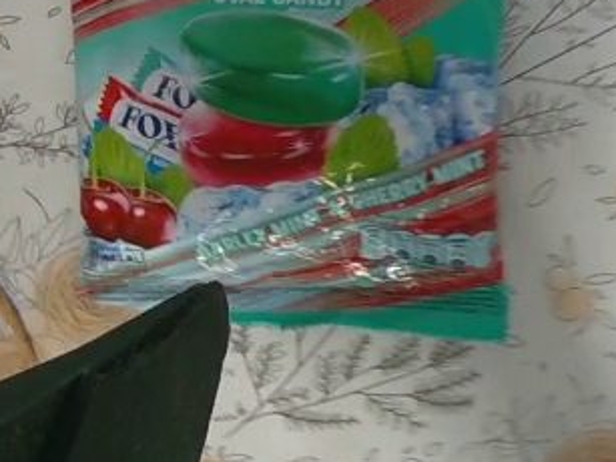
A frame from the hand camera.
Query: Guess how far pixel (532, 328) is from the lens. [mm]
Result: about 255 millimetres
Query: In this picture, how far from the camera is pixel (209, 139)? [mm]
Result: about 228 millimetres
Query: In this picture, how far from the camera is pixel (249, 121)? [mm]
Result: about 224 millimetres
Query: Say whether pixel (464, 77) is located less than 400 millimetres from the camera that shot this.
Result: yes
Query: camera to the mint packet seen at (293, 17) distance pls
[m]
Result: about 0.215 metres
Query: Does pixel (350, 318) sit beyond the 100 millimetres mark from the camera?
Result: yes
